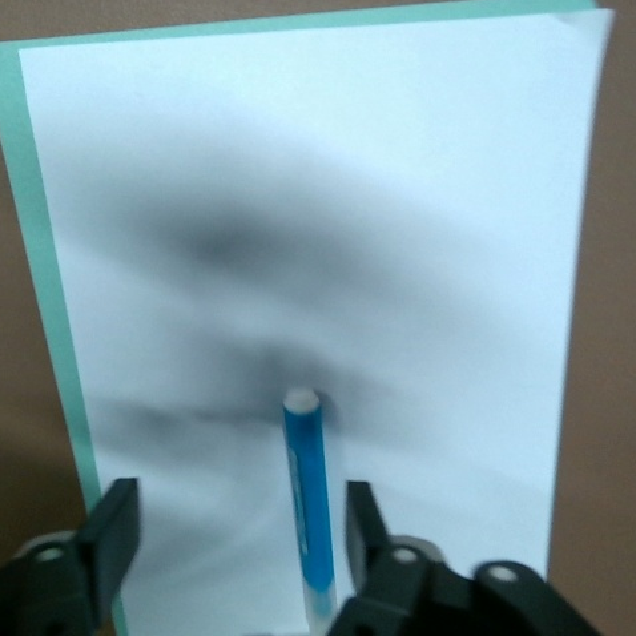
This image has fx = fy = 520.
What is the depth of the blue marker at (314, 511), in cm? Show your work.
True size ~ 1.6 cm
Opposite edges: (294, 513), (330, 510)
Size in pixels = sqrt((330 - 294)**2 + (513 - 510)**2) = 36 px
Depth = focal length * true size / size in pixels = 520 * 1.6 / 36 = 23.1 cm
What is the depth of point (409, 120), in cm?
19.6
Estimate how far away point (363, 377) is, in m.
0.23
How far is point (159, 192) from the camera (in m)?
0.20
